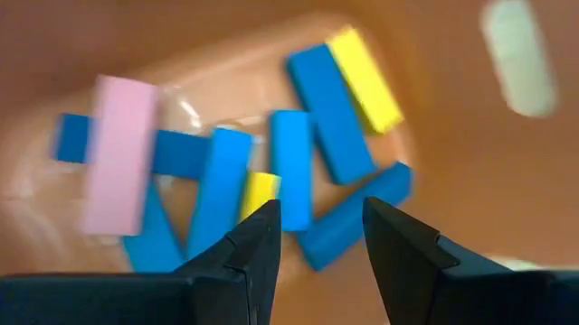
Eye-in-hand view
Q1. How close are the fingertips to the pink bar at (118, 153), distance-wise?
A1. 0.100 m

